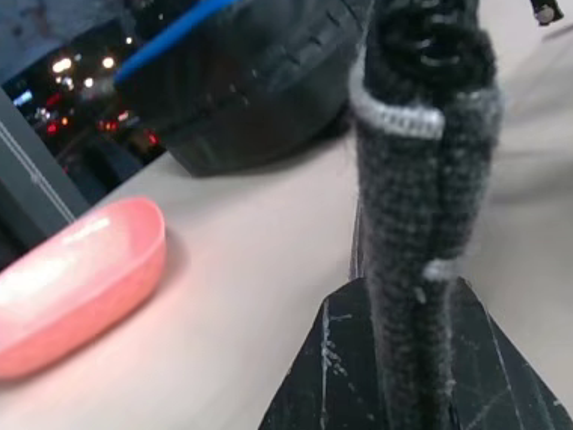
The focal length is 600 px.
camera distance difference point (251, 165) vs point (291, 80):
7 centimeters.
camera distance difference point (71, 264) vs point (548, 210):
19 centimeters.
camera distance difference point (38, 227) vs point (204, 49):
40 centimeters.
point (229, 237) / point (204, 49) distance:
13 centimeters.
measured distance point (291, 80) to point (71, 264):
20 centimeters.
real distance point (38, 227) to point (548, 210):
72 centimeters.
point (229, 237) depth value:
40 centimeters.
